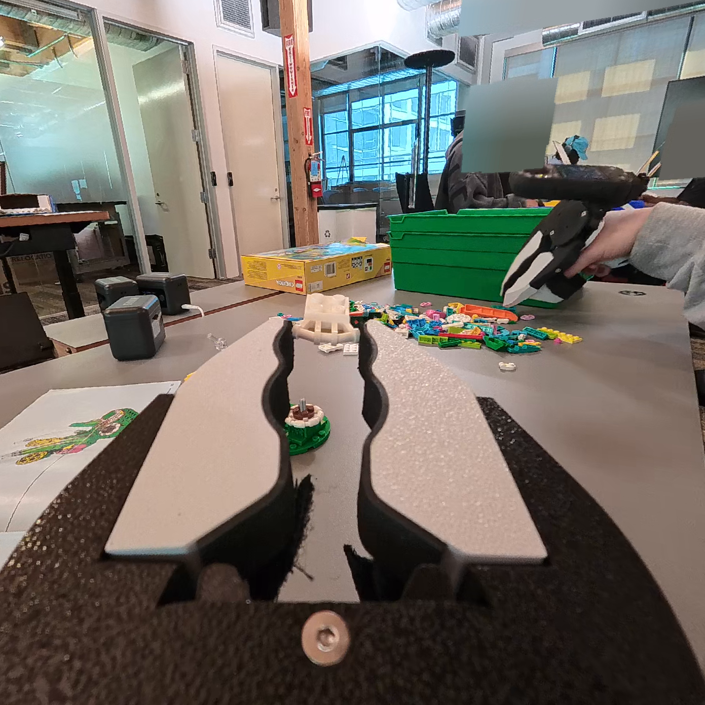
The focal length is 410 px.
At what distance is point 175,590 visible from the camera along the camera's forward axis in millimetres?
59

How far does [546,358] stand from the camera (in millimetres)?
436

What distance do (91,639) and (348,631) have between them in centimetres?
3.3

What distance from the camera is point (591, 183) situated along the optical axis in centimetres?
44.1

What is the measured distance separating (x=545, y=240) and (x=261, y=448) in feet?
1.74

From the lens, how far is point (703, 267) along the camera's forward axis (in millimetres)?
422

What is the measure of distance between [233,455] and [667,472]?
0.929 feet

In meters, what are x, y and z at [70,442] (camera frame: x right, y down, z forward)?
(-0.212, 0.067, 0.285)

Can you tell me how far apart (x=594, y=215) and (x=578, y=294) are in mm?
258

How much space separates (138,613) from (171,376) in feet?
1.26

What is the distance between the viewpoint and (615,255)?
47.8 centimetres

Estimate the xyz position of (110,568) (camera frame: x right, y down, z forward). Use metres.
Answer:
(-0.036, 0.032, 0.057)

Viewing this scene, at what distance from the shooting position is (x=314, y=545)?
20.4cm

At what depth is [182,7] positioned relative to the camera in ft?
12.48

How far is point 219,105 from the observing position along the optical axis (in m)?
4.41

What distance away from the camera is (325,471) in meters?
0.26

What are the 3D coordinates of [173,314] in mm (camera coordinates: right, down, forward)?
(-289, -61, 623)

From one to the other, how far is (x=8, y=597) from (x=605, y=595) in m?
0.08
